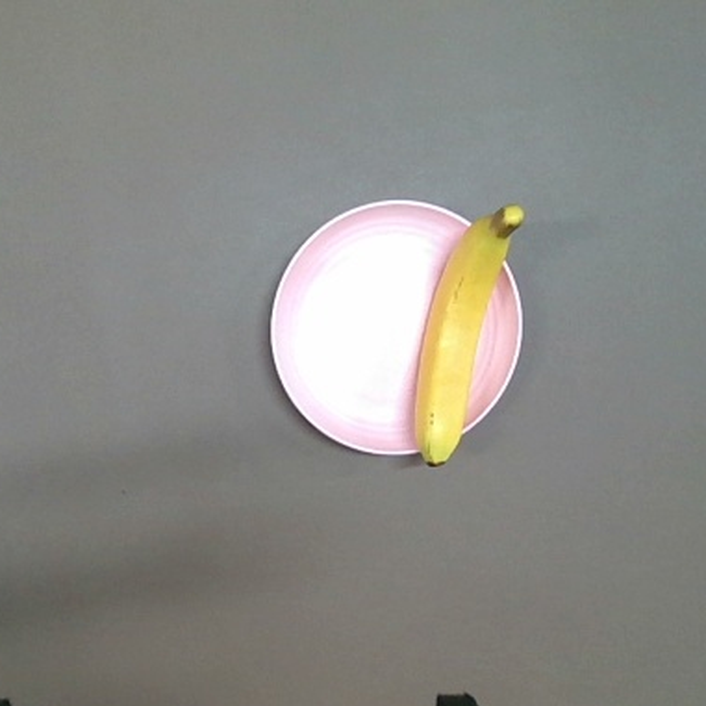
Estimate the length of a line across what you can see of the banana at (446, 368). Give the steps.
Physical size: about 17.5 cm
Edge pixels: (422, 452), (490, 217)
Size in the image = sqrt((490 - 422)^2 + (452 - 217)^2) = 245 px
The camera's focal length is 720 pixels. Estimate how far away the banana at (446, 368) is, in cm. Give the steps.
Distance from the camera = focal length * physical size / size in the image = 720 * 17.5 / 245 = 51.4 cm
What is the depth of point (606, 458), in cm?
59.8
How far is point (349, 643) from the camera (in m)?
0.624
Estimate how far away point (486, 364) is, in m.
0.572
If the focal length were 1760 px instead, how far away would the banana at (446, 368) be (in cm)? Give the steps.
Distance from the camera = focal length * physical size / size in the image = 1760 * 17.5 / 245 = 125.7 cm
